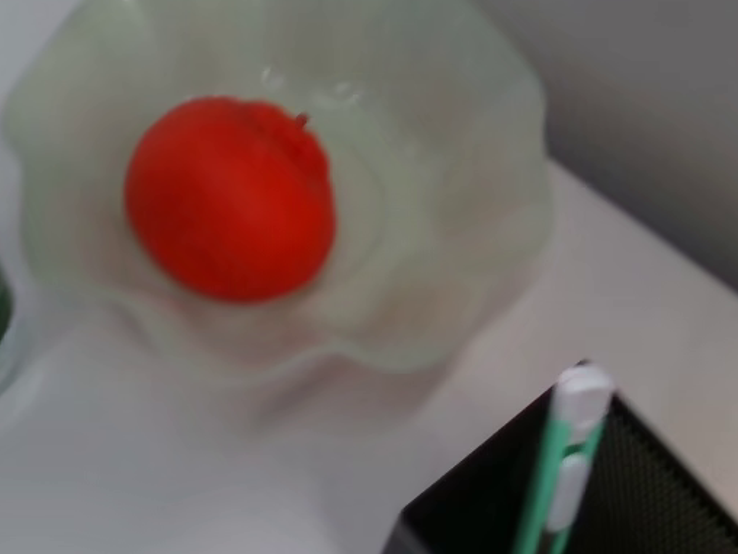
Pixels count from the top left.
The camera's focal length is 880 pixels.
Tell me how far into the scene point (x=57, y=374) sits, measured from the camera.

From the lens, point (x=57, y=374) is about 351 mm away.

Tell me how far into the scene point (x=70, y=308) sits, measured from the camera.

From the lens, point (x=70, y=308) is about 366 mm away.

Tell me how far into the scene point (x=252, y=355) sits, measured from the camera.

From the lens, point (x=252, y=355) is about 360 mm away.

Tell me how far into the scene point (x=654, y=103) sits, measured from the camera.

From the lens, point (x=654, y=103) is about 401 mm away.

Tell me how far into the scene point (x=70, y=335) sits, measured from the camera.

From the lens, point (x=70, y=335) is about 360 mm away.

